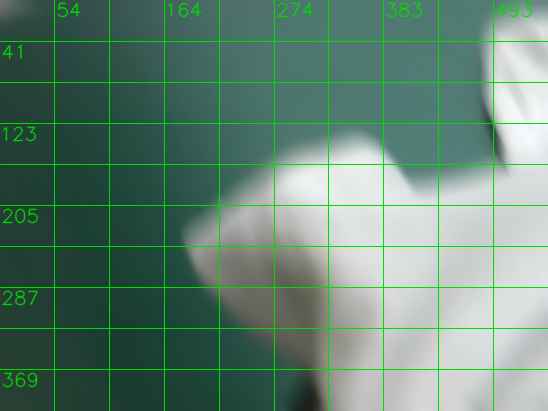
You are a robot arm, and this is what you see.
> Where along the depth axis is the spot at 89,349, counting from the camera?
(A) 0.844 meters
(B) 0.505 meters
B
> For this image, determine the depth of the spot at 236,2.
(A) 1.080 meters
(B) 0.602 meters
B
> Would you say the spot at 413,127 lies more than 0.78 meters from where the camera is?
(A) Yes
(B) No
B
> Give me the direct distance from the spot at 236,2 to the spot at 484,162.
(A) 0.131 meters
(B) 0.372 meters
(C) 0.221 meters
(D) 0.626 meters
C
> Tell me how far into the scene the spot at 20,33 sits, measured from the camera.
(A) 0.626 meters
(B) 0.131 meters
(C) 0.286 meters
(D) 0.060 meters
A
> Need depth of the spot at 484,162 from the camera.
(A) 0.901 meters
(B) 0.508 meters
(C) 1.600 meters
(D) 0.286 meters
B
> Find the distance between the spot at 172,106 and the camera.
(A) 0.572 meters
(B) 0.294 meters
A
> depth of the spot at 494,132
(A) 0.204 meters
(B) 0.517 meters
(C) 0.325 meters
B
